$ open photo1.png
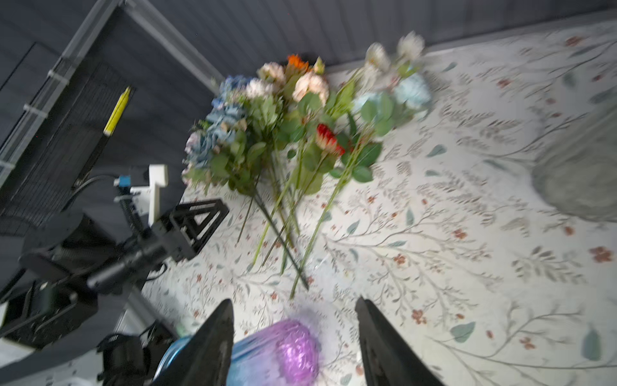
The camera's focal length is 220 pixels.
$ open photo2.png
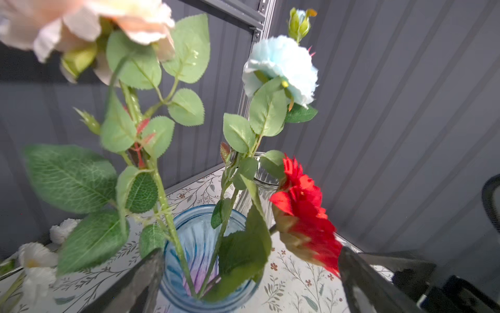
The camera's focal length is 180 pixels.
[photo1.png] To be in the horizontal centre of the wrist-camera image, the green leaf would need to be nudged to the left.
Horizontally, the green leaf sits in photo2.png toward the left.
